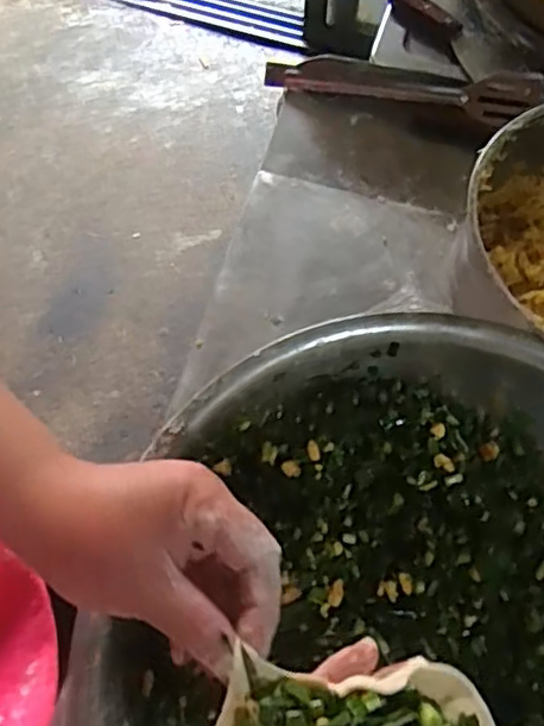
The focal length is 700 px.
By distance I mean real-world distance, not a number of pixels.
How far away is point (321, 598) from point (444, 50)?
1.942ft

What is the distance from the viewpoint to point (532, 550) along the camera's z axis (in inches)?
19.94

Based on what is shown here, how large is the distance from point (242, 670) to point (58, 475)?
111 millimetres

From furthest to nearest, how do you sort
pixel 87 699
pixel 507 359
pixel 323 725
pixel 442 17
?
pixel 442 17, pixel 507 359, pixel 87 699, pixel 323 725

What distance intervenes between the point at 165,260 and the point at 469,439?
0.999 m

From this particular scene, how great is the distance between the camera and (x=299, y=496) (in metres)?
0.475

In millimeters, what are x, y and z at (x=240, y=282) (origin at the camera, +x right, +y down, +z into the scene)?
(-27, -71, 583)

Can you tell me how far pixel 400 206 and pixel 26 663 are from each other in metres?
0.527

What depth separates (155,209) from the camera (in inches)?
57.06

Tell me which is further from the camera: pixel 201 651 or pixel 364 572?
pixel 364 572

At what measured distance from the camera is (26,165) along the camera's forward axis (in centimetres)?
145.2

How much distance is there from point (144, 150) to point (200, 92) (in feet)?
0.666

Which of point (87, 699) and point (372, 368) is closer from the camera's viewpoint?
point (87, 699)

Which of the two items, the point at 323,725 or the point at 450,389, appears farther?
the point at 450,389

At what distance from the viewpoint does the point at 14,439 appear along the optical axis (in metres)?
0.331

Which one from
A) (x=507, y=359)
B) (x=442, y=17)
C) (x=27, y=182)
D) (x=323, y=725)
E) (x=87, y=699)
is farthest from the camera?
(x=27, y=182)

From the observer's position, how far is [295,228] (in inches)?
23.90

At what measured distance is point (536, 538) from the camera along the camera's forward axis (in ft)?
1.663

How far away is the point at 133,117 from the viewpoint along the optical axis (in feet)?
4.948

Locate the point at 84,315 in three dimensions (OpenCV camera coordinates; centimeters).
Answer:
(-37.3, -10.2, 137.1)

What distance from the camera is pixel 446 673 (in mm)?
317

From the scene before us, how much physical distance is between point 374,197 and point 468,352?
8.16 inches

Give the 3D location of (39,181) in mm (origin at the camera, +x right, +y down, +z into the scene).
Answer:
(-507, -399, 1449)
